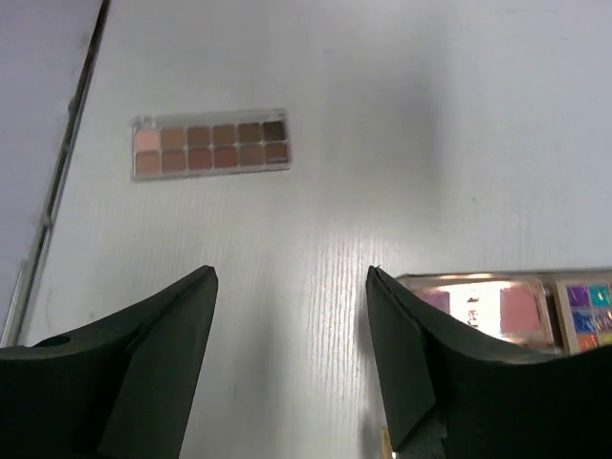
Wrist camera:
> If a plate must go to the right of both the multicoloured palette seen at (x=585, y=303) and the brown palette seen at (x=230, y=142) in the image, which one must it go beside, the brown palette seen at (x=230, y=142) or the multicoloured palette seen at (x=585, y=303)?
the multicoloured palette
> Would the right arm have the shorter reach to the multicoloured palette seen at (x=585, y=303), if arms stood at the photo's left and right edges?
yes
